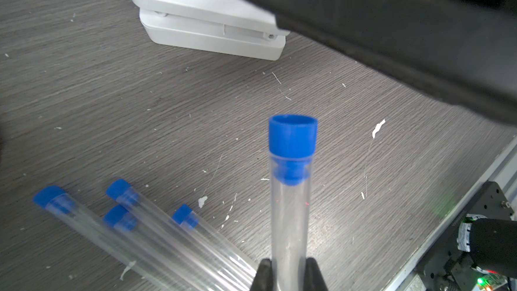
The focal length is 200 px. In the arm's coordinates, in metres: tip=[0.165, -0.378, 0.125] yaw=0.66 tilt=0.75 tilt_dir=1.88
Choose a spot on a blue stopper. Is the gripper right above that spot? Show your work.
Blue stopper: pixel (184, 216)
Spot straight below the gripper: (248, 238)
Offset right in the image ≈ -0.060 m
Offset up in the image ≈ 0.021 m
Image right, in the arm's axes = (cos(yaw), sin(yaw)) = (cos(0.66), sin(0.66)) = (0.790, 0.613)
Image up, in the arm's axes = (-sin(yaw), cos(yaw)) = (-0.613, 0.790)
Move = offset right × image right + offset up × image up = -0.060 × (0.790, 0.613) + 0.021 × (-0.613, 0.790) = (-0.060, -0.020) m
Goal = tip + move = (0.165, -0.378) + (-0.060, -0.020) = (0.105, -0.398) m
Length of the move = √((-0.060)² + (-0.020)²) = 0.063 m
Lined up (within 0.02 m)? 0.063 ≥ 0.02, so no
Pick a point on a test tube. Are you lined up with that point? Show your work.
Test tube: pixel (53, 199)
Spot straight below the gripper: (248, 238)
Offset right in the image ≈ -0.151 m
Offset up in the image ≈ 0.034 m
Image right, in the arm's axes = (cos(yaw), sin(yaw)) = (cos(0.66), sin(0.66)) = (0.790, 0.613)
Image up, in the arm's axes = (-sin(yaw), cos(yaw)) = (-0.613, 0.790)
Move = offset right × image right + offset up × image up = -0.151 × (0.790, 0.613) + 0.034 × (-0.613, 0.790) = (-0.140, -0.066) m
Goal = tip + move = (0.165, -0.378) + (-0.140, -0.066) = (0.025, -0.444) m
Length of the move = √((-0.140)² + (-0.066)²) = 0.155 m
Lined up (within 0.02 m)? 0.155 ≥ 0.02, so no
